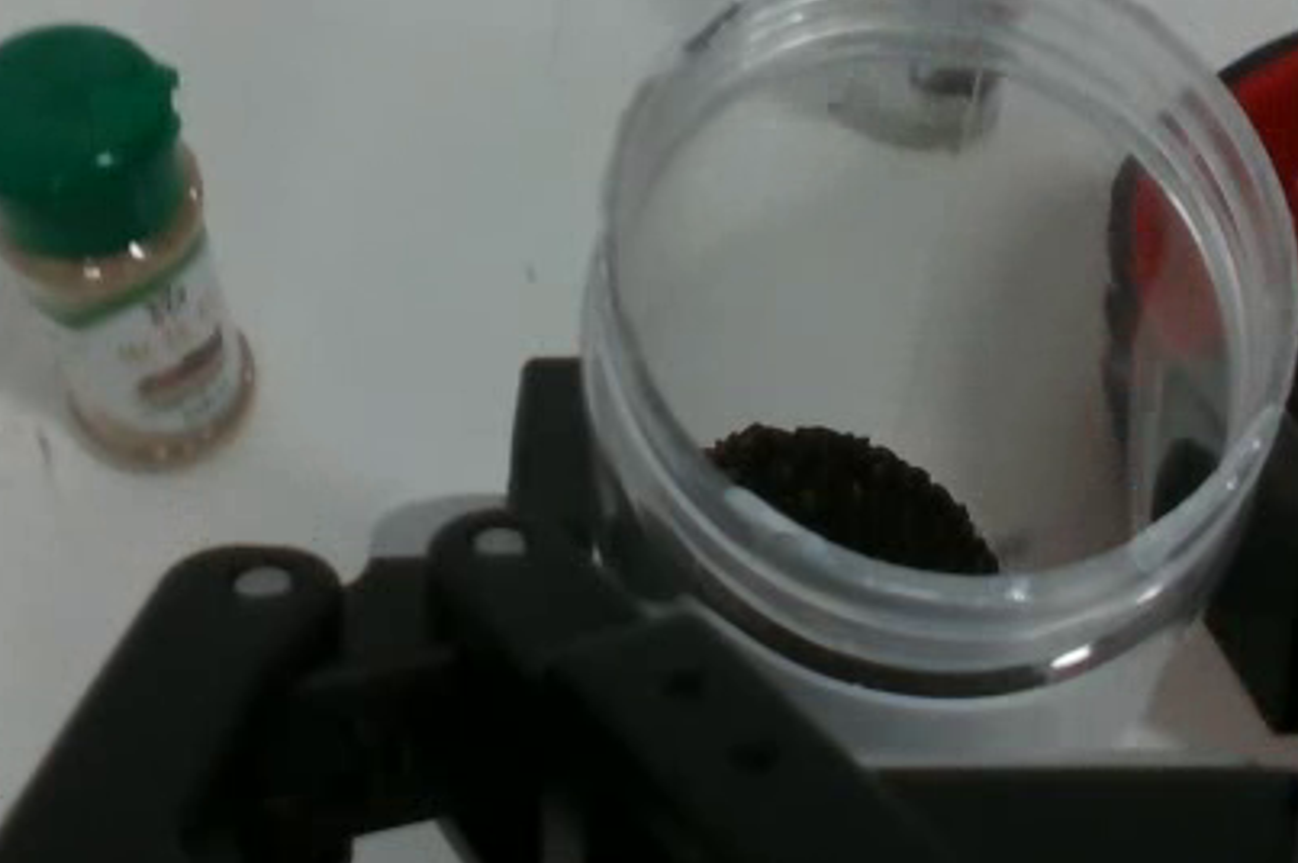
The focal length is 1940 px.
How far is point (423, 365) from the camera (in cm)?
40.6
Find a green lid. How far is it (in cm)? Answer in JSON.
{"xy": [66, 117], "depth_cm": 31.9}
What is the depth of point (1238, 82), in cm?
37.0
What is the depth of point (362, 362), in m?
0.407
